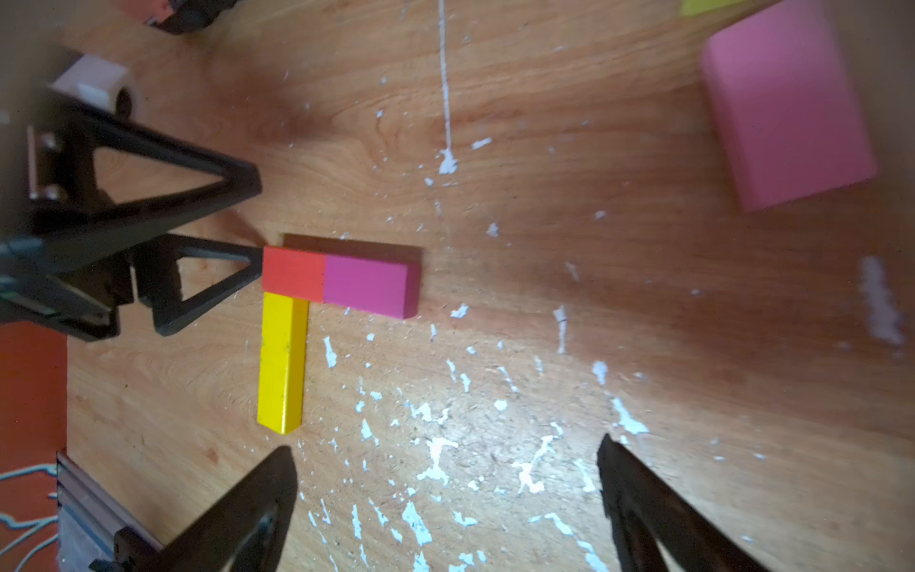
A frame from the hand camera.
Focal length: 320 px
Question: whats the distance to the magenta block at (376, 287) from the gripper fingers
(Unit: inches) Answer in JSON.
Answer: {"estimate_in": 4.3}

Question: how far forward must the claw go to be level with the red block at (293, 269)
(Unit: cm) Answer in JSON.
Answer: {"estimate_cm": 13.1}

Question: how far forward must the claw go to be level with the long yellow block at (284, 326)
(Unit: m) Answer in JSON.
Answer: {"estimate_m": 0.122}

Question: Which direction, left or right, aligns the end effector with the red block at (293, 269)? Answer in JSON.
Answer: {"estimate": "left"}

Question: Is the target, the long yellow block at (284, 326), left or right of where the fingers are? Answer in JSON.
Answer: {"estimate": "left"}

